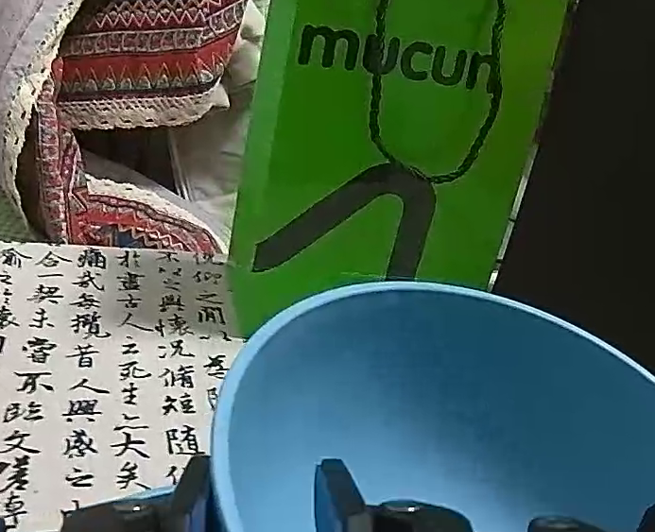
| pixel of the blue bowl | 466,427 |
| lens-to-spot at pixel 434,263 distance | 49.0 cm |
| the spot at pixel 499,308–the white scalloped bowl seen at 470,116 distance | no white scalloped bowl in view |
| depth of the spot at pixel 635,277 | 45.4 cm |
